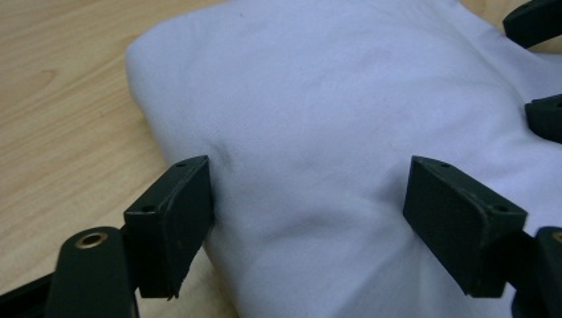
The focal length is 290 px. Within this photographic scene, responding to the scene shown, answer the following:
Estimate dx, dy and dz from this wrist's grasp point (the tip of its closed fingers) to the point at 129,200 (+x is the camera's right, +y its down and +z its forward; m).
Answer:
(-0.075, 0.010, 0.009)

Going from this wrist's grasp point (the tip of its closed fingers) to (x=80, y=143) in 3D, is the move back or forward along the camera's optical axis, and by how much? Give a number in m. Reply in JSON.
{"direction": "forward", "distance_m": 0.023}

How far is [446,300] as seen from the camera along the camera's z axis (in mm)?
82

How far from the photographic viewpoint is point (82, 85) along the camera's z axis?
155 millimetres

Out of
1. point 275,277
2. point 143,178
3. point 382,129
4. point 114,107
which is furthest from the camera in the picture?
point 114,107

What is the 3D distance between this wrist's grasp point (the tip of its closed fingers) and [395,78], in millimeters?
53

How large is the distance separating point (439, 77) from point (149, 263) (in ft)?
0.40

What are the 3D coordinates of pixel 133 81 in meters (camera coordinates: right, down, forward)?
(-0.061, -0.032, 0.117)

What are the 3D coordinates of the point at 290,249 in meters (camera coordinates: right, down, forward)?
(0.003, 0.026, 0.084)

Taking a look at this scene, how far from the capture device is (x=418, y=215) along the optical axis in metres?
0.09

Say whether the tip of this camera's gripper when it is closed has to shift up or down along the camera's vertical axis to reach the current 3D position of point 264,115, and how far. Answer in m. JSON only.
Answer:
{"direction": "up", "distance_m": 0.022}

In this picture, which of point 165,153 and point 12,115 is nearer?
point 165,153

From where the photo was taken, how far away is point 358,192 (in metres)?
0.09

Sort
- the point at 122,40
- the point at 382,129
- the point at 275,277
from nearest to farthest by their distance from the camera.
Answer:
the point at 275,277 → the point at 382,129 → the point at 122,40

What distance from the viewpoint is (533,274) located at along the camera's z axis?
5.9cm

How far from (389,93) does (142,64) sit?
99 millimetres

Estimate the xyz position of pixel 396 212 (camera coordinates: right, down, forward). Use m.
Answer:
(0.037, 0.017, 0.091)

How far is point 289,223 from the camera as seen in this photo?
3.38 inches

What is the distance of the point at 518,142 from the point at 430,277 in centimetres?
6.1

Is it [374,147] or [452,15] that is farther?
[452,15]

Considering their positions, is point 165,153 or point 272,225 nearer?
point 272,225

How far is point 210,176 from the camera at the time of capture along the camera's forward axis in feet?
0.31

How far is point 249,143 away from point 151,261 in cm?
4.6

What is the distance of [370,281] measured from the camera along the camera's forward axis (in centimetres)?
7.9

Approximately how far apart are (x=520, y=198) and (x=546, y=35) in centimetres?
12.8

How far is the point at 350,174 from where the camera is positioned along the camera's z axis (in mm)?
93

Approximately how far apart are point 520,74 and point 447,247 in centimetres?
13.3
